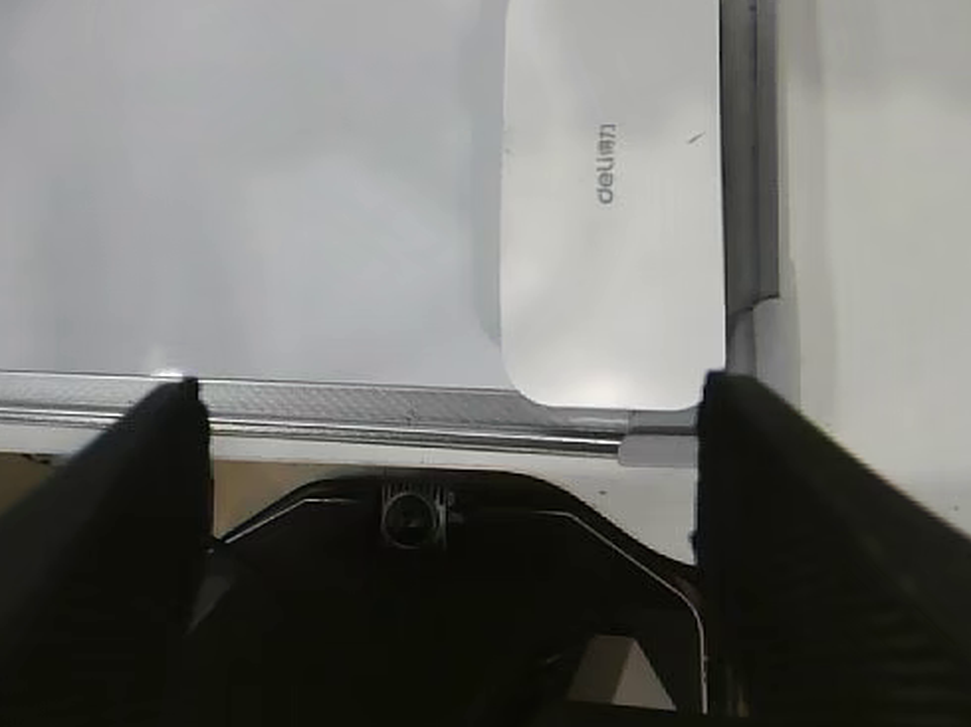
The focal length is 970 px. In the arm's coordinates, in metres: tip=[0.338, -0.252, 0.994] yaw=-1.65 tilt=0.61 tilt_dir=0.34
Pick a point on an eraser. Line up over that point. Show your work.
Eraser: at (611, 181)
Going straight down, the gripper lands at: (587, 398)
Offset right in the image ≈ 0.008 m
Offset up in the image ≈ 0.060 m
Image right, in the arm's axes = (cos(yaw), sin(yaw)) = (cos(-1.65), sin(-1.65)) = (-0.079, -0.997)
Image up, in the arm's axes = (-sin(yaw), cos(yaw)) = (0.997, -0.079)
Move = offset right · image right + offset up · image up = 0.008 · (-0.079, -0.997) + 0.060 · (0.997, -0.079) = (0.059, -0.013) m
Goal = tip + move = (0.338, -0.252) + (0.059, -0.013) = (0.397, -0.265) m
Distance to move = √(0.059² + (-0.013)²) = 0.060 m
Lined up before the move (within 0.02 m)? 0.060 ≥ 0.02, so no
